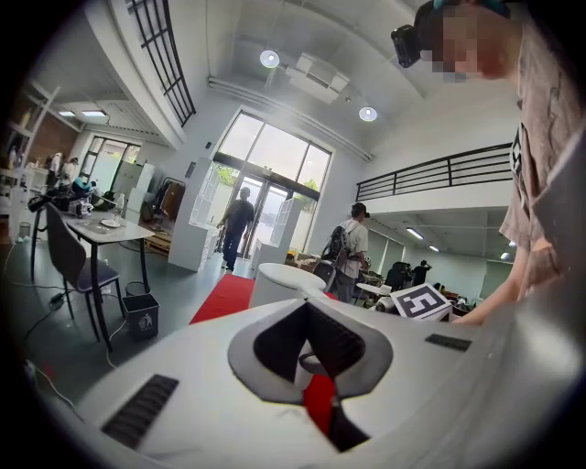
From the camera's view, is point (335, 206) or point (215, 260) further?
point (335, 206)

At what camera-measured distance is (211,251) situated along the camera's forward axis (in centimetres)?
253.0

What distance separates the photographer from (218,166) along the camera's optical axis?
308.8cm

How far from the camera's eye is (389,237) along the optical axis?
4984mm

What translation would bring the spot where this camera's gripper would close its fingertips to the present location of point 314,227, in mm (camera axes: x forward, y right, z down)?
(3755, 385, -146)

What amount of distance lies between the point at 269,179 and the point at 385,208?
3.109 m

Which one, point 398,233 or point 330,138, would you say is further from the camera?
point 398,233

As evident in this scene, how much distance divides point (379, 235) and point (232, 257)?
5071 millimetres

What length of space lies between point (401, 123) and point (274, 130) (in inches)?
153.38

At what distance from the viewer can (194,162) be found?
8.398ft

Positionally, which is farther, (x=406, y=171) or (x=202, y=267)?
(x=406, y=171)

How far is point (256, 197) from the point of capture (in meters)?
3.502

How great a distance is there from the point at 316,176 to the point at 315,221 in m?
1.395

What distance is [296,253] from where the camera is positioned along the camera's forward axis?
346.2 cm

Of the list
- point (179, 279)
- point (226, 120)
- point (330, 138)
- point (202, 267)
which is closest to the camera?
point (179, 279)

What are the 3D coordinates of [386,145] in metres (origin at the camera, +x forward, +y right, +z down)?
(3.480, 2.683, -2.675)

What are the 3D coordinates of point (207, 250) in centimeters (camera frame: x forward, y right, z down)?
(210.8, -161.0, 34.0)

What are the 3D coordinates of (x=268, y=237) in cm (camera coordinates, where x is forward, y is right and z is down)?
(364.0, -85.4, 18.3)

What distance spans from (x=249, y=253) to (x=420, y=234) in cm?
510.3

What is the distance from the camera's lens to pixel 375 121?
3324 millimetres

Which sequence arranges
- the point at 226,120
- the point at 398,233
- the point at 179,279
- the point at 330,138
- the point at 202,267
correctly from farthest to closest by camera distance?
1. the point at 398,233
2. the point at 330,138
3. the point at 226,120
4. the point at 202,267
5. the point at 179,279

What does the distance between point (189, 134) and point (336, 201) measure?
438.2 centimetres

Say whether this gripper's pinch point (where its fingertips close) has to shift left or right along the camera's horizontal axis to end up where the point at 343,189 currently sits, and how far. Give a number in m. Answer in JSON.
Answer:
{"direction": "right", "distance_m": 1.362}

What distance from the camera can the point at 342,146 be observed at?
4041mm

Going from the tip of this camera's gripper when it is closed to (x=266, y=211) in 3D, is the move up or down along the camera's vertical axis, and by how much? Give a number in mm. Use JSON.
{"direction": "up", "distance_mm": 584}

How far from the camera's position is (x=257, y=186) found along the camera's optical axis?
349.7cm

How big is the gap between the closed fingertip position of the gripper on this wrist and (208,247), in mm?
2625
